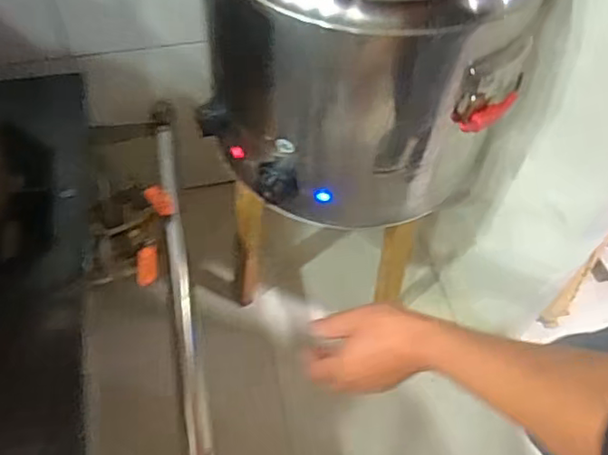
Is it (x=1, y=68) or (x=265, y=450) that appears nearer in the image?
(x=1, y=68)

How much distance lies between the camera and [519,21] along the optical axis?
546mm

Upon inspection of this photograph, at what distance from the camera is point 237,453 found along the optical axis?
3.308 feet

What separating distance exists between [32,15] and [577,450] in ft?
2.71

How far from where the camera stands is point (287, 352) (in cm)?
109.0

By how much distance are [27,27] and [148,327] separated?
51.0 centimetres

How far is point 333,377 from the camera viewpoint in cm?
57.0

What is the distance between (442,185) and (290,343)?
0.48 m

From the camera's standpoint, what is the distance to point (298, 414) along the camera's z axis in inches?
41.31

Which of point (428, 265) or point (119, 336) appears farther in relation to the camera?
point (428, 265)

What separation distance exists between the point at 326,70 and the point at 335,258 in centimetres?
46.0

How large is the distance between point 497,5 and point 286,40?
301 mm

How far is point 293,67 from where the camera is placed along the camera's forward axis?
30.22 inches

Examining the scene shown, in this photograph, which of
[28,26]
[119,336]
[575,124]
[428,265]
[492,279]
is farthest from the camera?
[428,265]

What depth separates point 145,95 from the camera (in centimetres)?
92.2

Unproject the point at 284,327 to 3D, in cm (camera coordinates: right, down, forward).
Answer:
(-3.2, 17.2, 110.8)

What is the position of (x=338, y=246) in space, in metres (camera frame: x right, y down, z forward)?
(0.064, 0.032, 1.125)

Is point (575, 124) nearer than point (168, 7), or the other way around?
point (575, 124)

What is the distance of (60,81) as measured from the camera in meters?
0.87

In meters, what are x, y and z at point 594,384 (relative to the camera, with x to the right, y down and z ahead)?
(0.184, 0.098, 0.391)

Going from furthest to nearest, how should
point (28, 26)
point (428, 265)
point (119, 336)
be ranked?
point (428, 265), point (119, 336), point (28, 26)

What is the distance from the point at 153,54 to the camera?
0.94 meters

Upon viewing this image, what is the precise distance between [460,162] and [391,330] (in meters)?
0.27
